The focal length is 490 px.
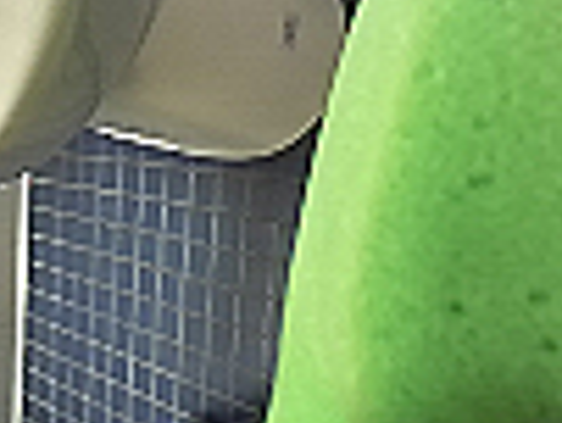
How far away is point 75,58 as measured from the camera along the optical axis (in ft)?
0.901

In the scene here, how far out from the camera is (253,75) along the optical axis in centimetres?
46.2

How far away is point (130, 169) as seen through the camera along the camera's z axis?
0.769 metres

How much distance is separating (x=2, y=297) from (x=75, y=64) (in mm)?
802

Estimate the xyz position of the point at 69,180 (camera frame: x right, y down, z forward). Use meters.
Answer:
(-0.354, -0.051, 0.856)

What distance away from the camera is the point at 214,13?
409 millimetres

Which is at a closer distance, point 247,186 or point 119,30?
point 119,30

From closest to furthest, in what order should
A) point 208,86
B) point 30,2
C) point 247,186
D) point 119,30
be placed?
point 30,2
point 119,30
point 208,86
point 247,186

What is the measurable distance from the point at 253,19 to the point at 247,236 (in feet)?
0.973

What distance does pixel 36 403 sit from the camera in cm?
94.2

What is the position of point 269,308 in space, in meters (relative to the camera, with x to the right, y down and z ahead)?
(-0.013, 0.127, 0.634)

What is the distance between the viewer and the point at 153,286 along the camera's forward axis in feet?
2.466

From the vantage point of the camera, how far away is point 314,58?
501mm

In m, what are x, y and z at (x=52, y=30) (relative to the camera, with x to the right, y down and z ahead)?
(-0.103, -0.082, 0.232)

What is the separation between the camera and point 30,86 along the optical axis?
251 mm

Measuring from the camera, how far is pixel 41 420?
0.935 metres

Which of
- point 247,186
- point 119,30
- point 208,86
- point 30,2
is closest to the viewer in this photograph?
point 30,2

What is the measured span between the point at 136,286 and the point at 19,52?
0.582m

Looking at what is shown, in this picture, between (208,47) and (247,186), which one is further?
(247,186)

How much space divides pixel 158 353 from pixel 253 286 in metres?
0.215

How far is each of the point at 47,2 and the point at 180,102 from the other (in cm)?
22.5

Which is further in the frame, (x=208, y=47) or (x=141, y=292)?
(x=141, y=292)

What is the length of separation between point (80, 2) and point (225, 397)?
1.867ft
